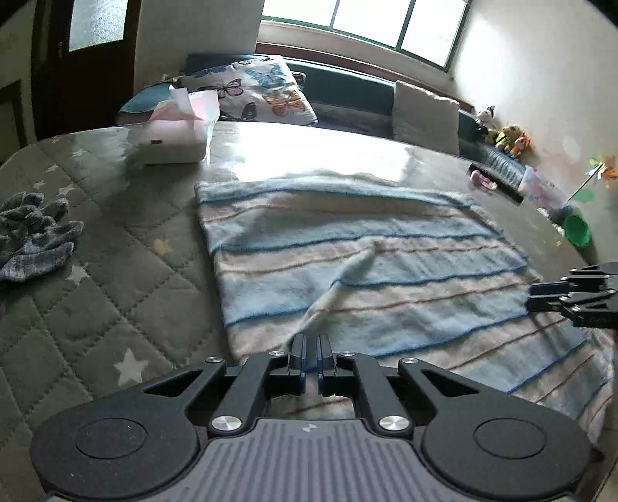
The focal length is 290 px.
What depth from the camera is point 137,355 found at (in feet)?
0.485

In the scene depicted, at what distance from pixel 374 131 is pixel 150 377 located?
1.999m

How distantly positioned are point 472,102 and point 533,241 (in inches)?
104.65

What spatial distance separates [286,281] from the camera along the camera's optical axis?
8.38 inches

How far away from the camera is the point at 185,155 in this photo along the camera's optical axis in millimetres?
304

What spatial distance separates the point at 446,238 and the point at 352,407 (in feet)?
0.824

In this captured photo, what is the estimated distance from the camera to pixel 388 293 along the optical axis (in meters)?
0.232

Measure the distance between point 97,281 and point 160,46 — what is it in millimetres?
1867

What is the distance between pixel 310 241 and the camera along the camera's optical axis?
0.840ft

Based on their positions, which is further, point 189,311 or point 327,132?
point 327,132

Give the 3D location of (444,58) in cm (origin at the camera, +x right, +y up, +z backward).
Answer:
(144.9, 231.9, -224.5)

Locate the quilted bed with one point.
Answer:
(97, 290)

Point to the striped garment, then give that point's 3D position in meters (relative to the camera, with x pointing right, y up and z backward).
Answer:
(348, 270), at (0.030, 0.000, -0.233)

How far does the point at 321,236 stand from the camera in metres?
0.265

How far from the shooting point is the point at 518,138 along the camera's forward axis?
174.8 cm

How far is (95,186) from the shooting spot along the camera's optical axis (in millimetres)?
252

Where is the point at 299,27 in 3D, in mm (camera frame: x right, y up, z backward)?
(-97, 2001, -1732)

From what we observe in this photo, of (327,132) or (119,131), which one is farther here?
(327,132)

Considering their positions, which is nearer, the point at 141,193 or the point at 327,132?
the point at 141,193
